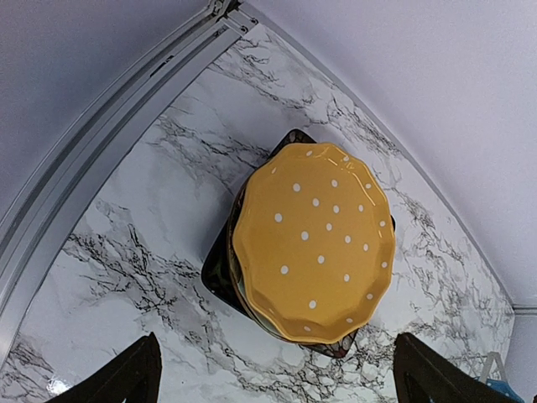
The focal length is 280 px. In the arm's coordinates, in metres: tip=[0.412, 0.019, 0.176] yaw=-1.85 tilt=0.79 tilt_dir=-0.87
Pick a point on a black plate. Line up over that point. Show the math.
Black plate: at (219, 269)
Where the gripper would land: (186, 303)
Gap right in the picture ≈ 0.026 m
Gap up in the picture ≈ 0.031 m
Picture right, in the arm's axes = (cos(yaw), sin(yaw)) = (cos(-1.85), sin(-1.85)) = (-0.276, -0.961)
Picture up, in the arm's axes = (-sin(yaw), cos(yaw)) = (0.961, -0.276)
Move = gap right × picture right + gap up × picture up = 0.026 × (-0.276, -0.961) + 0.031 × (0.961, -0.276) = (0.023, -0.034) m
Target = tip + move = (0.412, 0.019) + (0.023, -0.034) = (0.435, -0.015) m
Distance to move = √(0.023² + (-0.034)²) = 0.041 m
Lined up before the move (within 0.02 m)? 0.041 ≥ 0.02, so no
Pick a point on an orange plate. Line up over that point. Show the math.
Orange plate: at (315, 239)
Where the gripper would land: (186, 303)
Gap right in the picture ≈ 0.115 m
Gap up in the picture ≈ 0.058 m
Picture right, in the arm's axes = (cos(yaw), sin(yaw)) = (cos(-1.85), sin(-1.85)) = (-0.276, -0.961)
Picture up, in the arm's axes = (-sin(yaw), cos(yaw)) = (0.961, -0.276)
Move = gap right × picture right + gap up × picture up = 0.115 × (-0.276, -0.961) + 0.058 × (0.961, -0.276) = (0.024, -0.127) m
Target = tip + move = (0.412, 0.019) + (0.024, -0.127) = (0.436, -0.108) m
Distance to move = √(0.024² + (-0.127)²) = 0.129 m
Lined up before the move (within 0.02 m)? 0.129 ≥ 0.02, so no
